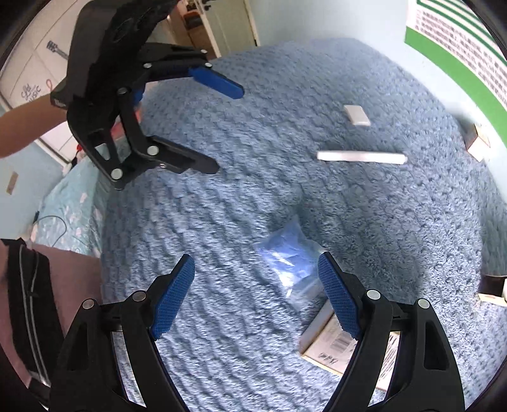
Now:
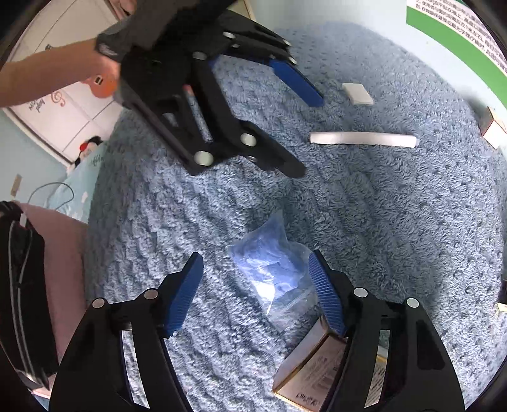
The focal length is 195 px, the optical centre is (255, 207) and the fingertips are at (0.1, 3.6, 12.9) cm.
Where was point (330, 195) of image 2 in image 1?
[334, 203]
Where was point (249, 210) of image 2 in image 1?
[269, 214]
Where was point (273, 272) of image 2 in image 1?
[293, 262]
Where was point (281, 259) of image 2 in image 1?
[300, 252]
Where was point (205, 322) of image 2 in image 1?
[233, 309]
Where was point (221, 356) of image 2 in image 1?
[247, 337]
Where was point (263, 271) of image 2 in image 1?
[286, 261]
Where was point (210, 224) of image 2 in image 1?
[236, 226]
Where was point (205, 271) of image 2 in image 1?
[232, 265]
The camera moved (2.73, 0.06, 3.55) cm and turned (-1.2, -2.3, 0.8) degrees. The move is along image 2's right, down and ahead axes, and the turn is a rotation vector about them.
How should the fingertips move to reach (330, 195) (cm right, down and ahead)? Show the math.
Match in image 1: (334, 203)
Lens distortion: too large to triangulate
Depth by eye ≈ 14.8 cm
Right of the camera ≈ 6.1 cm
Down from the camera ≈ -0.9 cm
From the fingertips = (right, down, depth) − fingertips = (6.1, -0.9, 14.8) − (0.1, 3.6, 12.9) = (6.0, -4.5, 1.9) cm
Between the fingers? no
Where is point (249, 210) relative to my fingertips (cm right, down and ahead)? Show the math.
Match in image 1: (269, 214)
Lens distortion: small
Without the rotation = (269, 214) rotated by (1.2, 2.3, -0.8) degrees = (277, 210)
Parallax in x = 277 − 249 = 28 px
Pixels from centre = 277 − 255 = 22 px
Depth = (focal length × move right − pixels from centre × move ahead) ÷ parallax = (195 × 2.73 − 22 × 3.55) ÷ 28 = (532.35 − 78.1) ÷ 28 = 454.25 ÷ 28 = 16.2 cm
Right of the camera = (x − centre x) × depth ÷ focal length = (249 − 255) × 16.2 ÷ 195 = -0.5 cm
Down from the camera = (y − centre y) × depth ÷ focal length = (210 − 207) × 16.2 ÷ 195 = 0.2 cm
From the fingertips = (right, down, depth) − fingertips = (-0.5, 0.2, 16.2) − (0.1, 3.6, 12.9) = (-0.6, -3.4, 3.3) cm
Between the fingers? no
